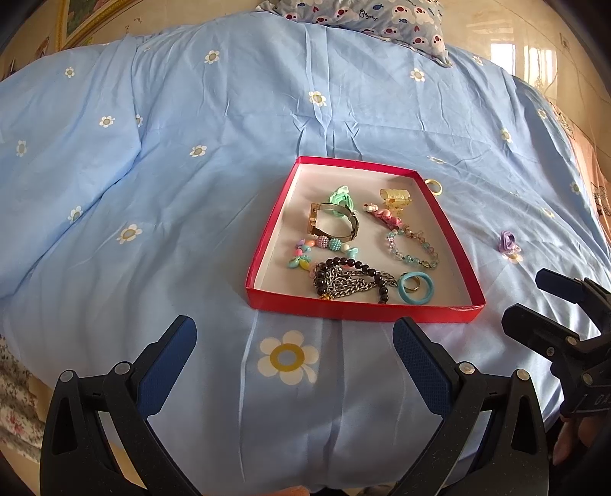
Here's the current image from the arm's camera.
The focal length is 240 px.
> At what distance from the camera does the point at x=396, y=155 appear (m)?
0.458 m
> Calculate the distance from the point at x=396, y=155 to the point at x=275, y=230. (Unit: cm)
36.8 cm
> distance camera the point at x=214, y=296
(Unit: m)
0.212 m
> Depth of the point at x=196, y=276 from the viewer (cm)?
23.1 cm
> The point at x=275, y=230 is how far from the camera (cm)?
26.1 cm
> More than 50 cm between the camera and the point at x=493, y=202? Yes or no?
No
